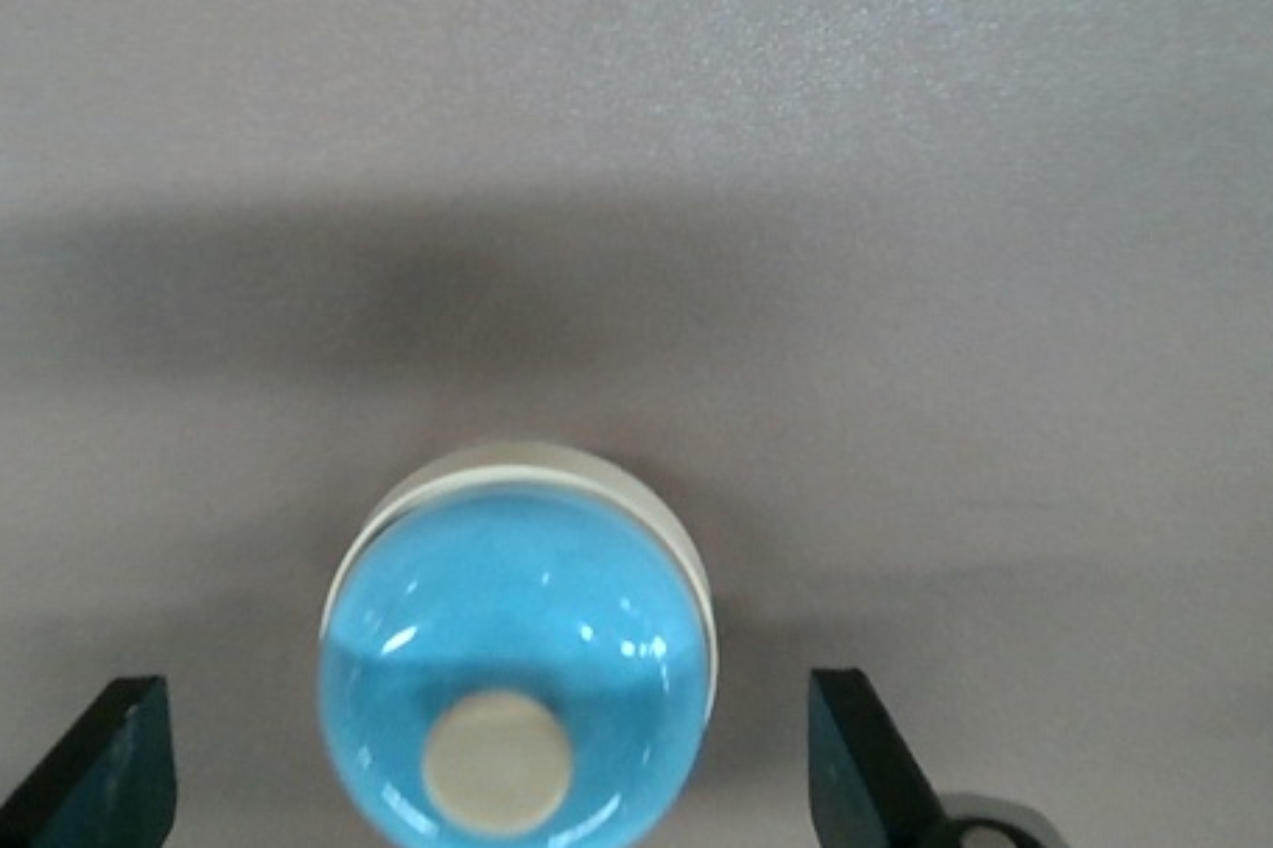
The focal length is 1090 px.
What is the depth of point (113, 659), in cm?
18.5
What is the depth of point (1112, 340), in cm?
16.9
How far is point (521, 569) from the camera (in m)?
0.143
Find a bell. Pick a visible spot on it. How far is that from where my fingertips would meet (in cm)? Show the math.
Where the fingertips would meet: at (488, 692), depth ≈ 16.4 cm
Bell: at (518, 698), depth ≈ 13.9 cm
Forward = object depth - fingertip depth = 13.9 - 16.4 = -2.5 cm
Right of the fingertips ≈ 0.6 cm
Down from the fingertips ≈ -0.8 cm
Straight-line distance = √(forward² + right² + down²) = √((-2.5)² + 0.6² + (-0.8)²) = 2.7 cm
